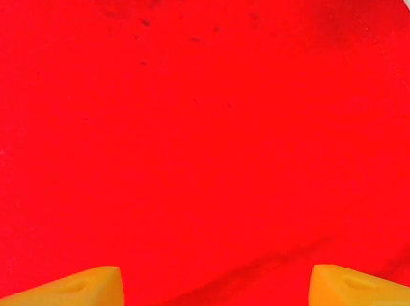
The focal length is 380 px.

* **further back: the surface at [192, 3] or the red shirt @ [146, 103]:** the red shirt @ [146, 103]
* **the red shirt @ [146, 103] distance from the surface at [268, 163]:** 5.8 centimetres
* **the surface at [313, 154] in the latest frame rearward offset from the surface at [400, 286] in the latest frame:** 8.0 centimetres
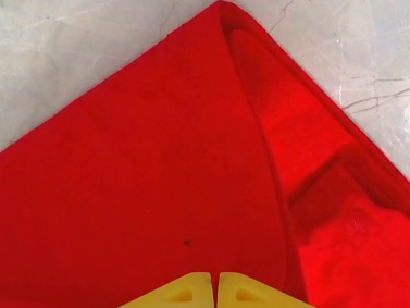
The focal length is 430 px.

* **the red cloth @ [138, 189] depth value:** 16.7 centimetres
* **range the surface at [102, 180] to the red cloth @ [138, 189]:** 1.5 centimetres
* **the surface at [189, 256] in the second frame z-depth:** 17.3 centimetres
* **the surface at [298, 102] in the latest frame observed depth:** 14.9 centimetres
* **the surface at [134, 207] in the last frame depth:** 17.0 centimetres
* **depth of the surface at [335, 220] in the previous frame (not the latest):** 17.2 centimetres
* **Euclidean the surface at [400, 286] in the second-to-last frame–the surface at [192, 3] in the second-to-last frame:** 10.8 centimetres
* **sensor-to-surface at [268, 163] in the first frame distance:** 16.3 centimetres
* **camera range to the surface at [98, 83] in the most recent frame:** 15.7 centimetres
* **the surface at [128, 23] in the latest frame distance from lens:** 14.5 centimetres
